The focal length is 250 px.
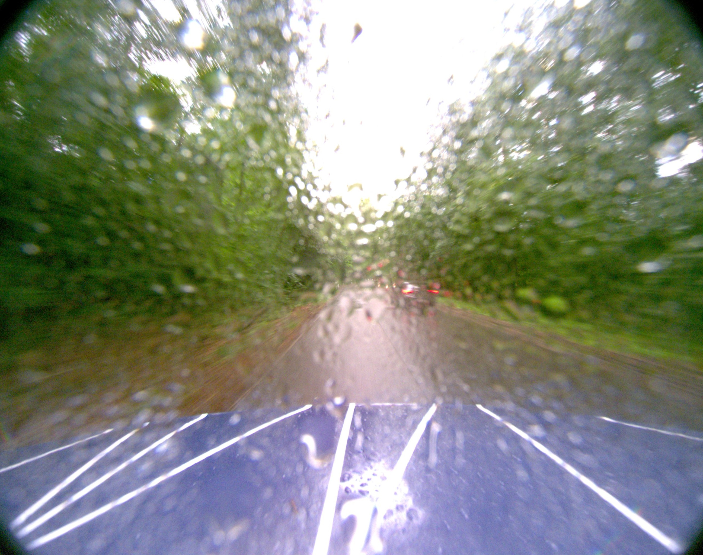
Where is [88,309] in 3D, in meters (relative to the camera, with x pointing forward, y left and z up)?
(4.90, 5.26, -0.58)

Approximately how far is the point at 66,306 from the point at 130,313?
1261 millimetres

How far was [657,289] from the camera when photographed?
5450 millimetres

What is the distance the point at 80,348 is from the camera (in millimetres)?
4235

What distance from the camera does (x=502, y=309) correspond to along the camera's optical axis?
1254cm

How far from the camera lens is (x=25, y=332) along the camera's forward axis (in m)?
3.75

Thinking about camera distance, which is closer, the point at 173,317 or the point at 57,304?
the point at 57,304

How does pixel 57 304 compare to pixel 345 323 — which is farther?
pixel 345 323

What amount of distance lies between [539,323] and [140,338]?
11731mm

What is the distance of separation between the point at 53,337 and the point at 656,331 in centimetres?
1247

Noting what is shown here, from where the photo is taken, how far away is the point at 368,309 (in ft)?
45.2

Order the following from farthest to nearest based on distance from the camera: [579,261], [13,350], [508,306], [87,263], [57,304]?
[508,306]
[579,261]
[87,263]
[57,304]
[13,350]

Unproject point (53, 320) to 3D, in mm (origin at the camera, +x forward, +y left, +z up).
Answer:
(4144, 5026, -677)

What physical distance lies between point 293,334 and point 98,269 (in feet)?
15.2

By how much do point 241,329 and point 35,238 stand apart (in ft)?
16.7

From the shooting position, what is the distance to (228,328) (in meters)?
8.16

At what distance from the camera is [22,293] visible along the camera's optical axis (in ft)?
13.3

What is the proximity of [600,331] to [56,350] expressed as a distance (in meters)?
12.6

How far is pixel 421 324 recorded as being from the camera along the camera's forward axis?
918 cm

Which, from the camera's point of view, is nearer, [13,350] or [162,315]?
[13,350]

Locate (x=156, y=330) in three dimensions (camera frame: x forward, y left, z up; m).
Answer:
(5.94, 4.73, -1.20)

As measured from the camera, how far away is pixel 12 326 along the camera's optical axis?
12.0ft

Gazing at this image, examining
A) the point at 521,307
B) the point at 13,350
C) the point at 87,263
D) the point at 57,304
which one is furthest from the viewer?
the point at 521,307
